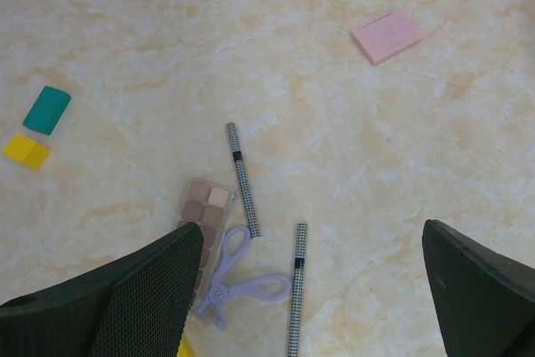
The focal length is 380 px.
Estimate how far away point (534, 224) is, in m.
0.41
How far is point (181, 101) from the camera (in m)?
0.43
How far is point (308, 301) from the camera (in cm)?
37.4
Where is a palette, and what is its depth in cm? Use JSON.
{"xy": [207, 201], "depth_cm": 39.6}
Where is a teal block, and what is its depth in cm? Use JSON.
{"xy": [44, 116], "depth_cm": 40.3}
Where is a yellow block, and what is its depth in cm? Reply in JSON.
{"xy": [23, 149], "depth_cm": 37.9}
